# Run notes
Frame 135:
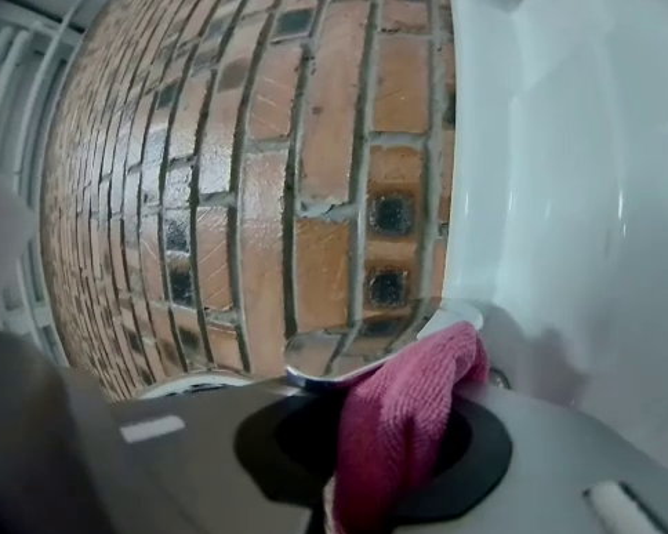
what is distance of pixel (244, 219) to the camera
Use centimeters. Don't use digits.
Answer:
Twenty centimetres.
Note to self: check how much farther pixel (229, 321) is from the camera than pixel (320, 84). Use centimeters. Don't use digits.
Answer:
Seven centimetres.
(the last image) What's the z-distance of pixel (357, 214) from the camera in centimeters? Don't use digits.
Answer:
Seventeen centimetres.
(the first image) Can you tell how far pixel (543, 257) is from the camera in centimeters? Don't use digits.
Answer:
Nine centimetres.
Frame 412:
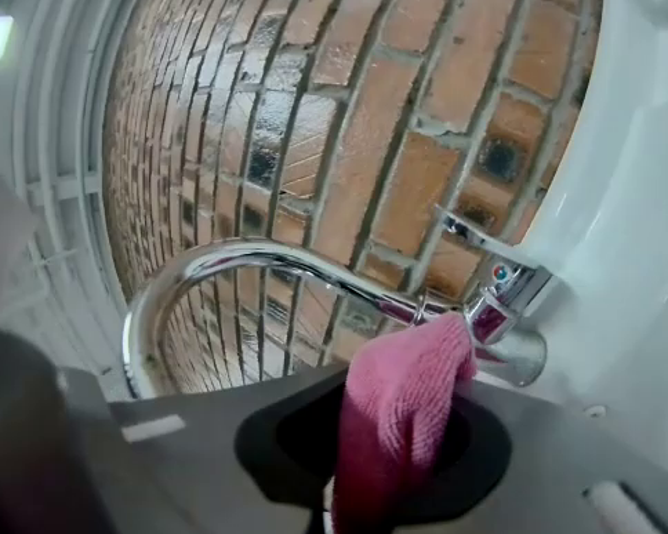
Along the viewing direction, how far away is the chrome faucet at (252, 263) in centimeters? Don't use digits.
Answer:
Sixteen centimetres.
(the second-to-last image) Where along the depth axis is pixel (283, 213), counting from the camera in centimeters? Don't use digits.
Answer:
Nineteen centimetres.
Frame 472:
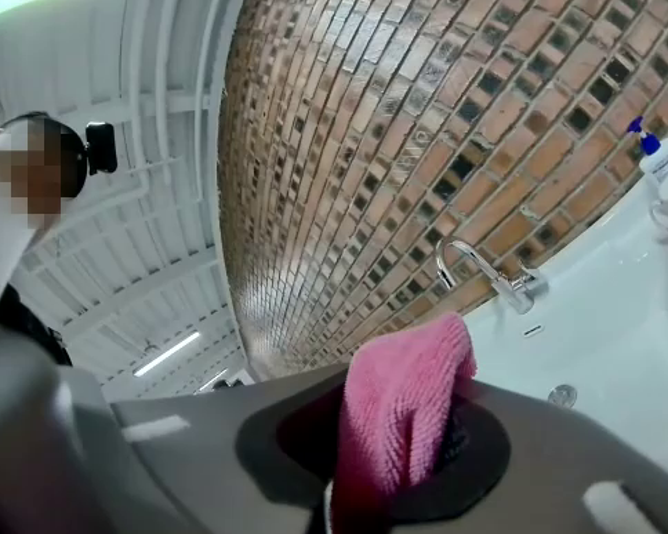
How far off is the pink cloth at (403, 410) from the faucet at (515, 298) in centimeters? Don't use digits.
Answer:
Forty-five centimetres.
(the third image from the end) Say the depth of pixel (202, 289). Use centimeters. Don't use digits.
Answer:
Twenty-three centimetres.
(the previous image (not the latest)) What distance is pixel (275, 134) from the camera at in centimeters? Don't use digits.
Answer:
Twenty-two centimetres.
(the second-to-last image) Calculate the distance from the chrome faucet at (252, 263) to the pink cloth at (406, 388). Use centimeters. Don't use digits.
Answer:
Thirteen centimetres.
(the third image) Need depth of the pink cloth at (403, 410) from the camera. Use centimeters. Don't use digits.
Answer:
Seven centimetres.
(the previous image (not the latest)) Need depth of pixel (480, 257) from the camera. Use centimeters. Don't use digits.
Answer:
Sixteen centimetres.
